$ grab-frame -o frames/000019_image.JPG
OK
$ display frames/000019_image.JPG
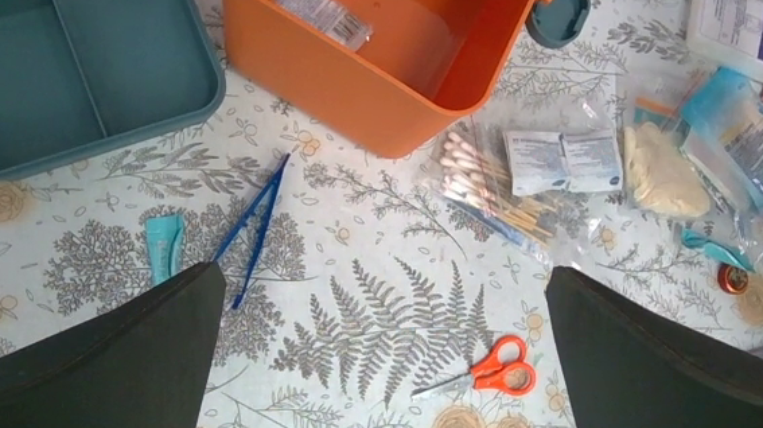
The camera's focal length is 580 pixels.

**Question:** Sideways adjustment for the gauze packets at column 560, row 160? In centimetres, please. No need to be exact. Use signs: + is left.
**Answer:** -13

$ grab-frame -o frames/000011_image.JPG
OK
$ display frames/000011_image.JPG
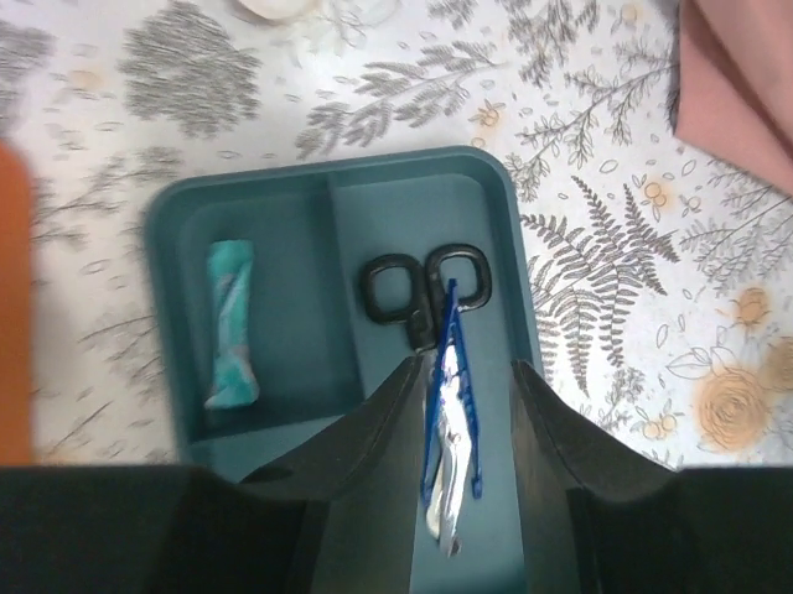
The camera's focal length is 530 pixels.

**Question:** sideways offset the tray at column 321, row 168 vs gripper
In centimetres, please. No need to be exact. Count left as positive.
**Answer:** 6

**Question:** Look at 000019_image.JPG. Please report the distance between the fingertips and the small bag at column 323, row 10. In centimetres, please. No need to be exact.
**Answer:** 30

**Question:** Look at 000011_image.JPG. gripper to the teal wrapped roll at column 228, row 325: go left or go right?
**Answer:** left

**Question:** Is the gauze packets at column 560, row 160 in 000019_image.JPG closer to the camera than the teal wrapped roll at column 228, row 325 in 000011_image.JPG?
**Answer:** nope

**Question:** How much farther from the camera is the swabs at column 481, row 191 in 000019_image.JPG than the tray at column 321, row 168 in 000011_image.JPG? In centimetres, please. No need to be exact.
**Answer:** 19

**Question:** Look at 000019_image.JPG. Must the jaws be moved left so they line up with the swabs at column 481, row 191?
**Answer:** nope

